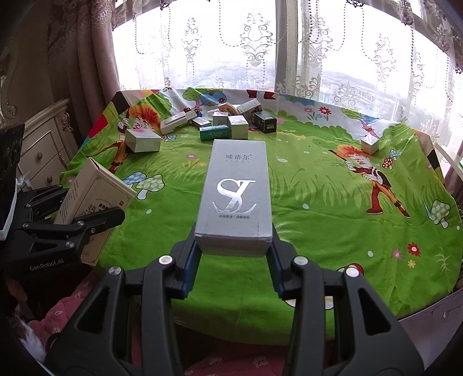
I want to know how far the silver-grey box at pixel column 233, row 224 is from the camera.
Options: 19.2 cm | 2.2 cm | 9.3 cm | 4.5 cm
9.3 cm
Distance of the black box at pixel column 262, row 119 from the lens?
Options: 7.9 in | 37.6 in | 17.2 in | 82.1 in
17.2 in
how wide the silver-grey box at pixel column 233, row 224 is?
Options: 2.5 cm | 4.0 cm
4.0 cm
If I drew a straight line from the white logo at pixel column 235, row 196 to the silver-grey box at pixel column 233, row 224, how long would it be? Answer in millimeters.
18 mm
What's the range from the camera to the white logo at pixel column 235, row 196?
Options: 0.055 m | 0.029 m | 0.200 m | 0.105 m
0.105 m
